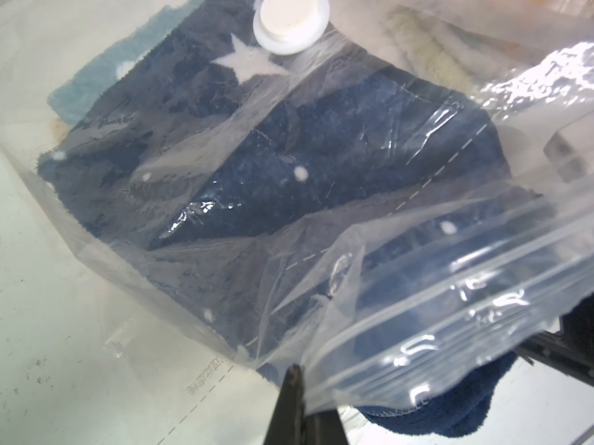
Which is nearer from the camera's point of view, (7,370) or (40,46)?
(7,370)

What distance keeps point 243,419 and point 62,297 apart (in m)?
0.203

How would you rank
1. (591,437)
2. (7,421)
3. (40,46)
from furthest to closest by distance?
(40,46) > (7,421) > (591,437)

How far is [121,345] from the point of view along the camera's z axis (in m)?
0.264

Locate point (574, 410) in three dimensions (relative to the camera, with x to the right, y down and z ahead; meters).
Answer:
(0.239, 0.152, 0.230)

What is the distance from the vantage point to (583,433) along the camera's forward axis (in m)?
0.227

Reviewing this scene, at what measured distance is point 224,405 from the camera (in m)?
0.249

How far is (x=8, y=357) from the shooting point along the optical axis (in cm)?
27.0

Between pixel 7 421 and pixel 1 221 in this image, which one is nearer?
pixel 7 421

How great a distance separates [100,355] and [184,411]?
9.3 centimetres

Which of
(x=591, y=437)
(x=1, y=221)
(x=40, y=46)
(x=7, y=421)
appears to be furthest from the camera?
(x=40, y=46)

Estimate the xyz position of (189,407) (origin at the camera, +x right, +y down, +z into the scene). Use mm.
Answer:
(-94, 153, 250)

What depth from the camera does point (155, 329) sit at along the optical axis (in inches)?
10.42

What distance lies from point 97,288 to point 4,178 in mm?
155

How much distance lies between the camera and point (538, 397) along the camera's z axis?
0.768ft

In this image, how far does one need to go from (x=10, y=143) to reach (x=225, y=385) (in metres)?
0.329

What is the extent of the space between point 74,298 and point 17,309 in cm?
5.6

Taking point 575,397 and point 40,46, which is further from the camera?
point 40,46

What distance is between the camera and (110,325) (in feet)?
0.881

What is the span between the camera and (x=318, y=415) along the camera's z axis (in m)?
0.071

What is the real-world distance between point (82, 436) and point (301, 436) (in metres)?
0.293

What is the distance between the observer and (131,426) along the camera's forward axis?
25.1 centimetres

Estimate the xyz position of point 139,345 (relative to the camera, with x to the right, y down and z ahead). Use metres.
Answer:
(-0.145, 0.106, 0.263)
